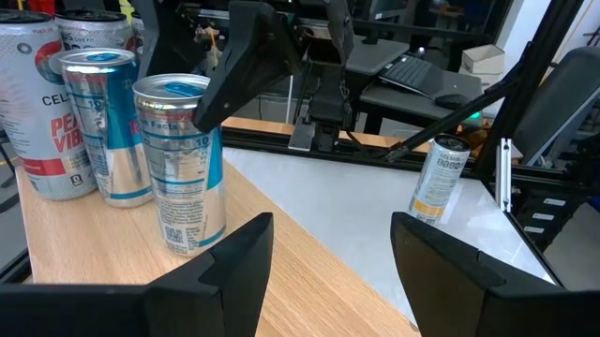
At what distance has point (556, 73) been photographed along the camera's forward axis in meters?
1.069

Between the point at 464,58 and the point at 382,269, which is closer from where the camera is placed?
the point at 382,269

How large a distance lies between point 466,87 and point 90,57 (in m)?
1.159

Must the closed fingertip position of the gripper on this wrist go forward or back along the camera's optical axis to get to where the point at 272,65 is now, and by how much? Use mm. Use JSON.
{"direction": "forward", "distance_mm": 86}

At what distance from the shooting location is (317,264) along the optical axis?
25.6cm

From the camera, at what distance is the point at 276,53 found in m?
0.189

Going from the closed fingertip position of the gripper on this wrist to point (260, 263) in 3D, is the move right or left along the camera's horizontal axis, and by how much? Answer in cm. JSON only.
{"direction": "left", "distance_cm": 2.2}

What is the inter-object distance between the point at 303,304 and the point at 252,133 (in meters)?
0.575

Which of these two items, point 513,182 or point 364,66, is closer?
point 513,182

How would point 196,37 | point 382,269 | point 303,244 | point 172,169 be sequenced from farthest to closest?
point 382,269, point 303,244, point 196,37, point 172,169

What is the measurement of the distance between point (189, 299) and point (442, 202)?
51.8cm

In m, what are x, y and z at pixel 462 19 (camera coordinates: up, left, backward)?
(1.743, -1.828, -3.436)

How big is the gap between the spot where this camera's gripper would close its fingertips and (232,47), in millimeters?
124

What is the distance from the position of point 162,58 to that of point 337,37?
12.0 centimetres

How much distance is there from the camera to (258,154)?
0.687 m

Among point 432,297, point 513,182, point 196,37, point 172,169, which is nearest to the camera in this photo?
point 432,297

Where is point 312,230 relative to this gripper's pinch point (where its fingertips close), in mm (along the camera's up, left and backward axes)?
(-79, -6, -390)

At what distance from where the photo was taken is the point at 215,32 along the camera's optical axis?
22.9cm

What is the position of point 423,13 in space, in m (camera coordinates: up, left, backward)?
(1.866, -1.422, -3.553)

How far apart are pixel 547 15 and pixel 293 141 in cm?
52.5

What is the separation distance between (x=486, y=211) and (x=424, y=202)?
0.179 meters

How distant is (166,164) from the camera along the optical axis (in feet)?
0.619

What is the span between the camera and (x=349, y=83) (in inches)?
37.62

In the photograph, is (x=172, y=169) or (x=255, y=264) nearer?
(x=255, y=264)

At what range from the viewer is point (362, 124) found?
1018 millimetres

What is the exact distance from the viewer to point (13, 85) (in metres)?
0.225

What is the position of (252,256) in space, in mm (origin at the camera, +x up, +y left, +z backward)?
(-21, 13, -76)
